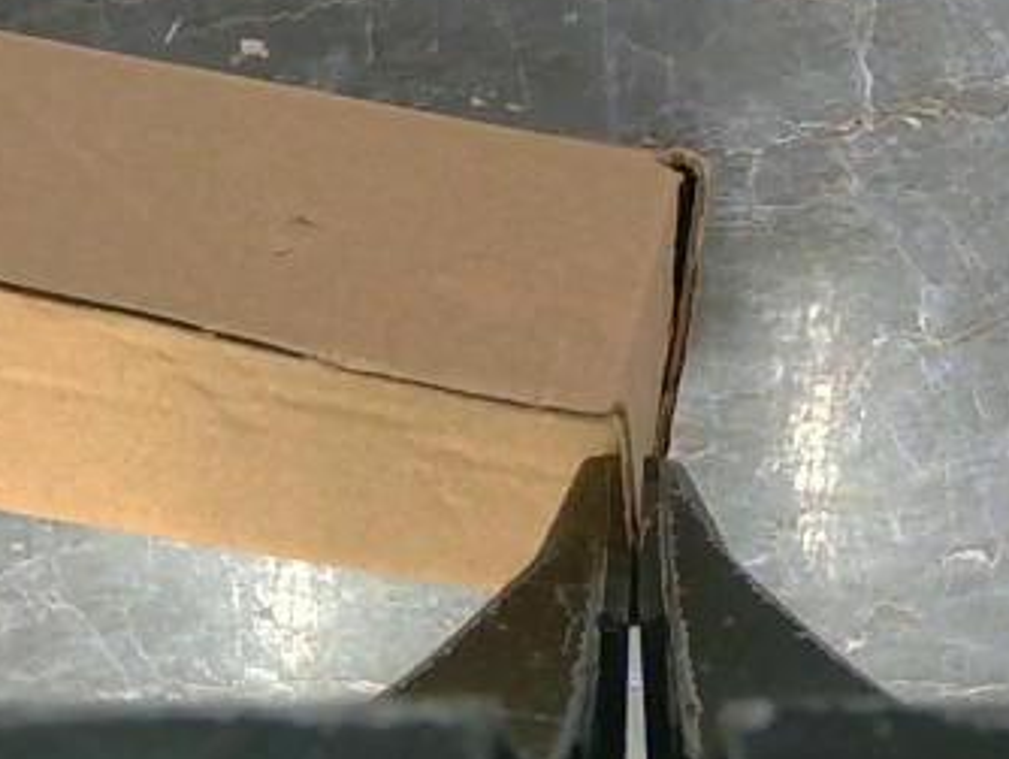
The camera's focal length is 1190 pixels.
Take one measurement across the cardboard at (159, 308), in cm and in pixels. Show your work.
Physical size ≈ 6.4 cm
Opposite edges: (120, 527), (203, 72)
Size in the image = √((203 - 120)² + (527 - 72)²) = 463 px
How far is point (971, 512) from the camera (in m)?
0.339
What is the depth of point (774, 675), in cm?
8.3
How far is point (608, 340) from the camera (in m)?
0.148
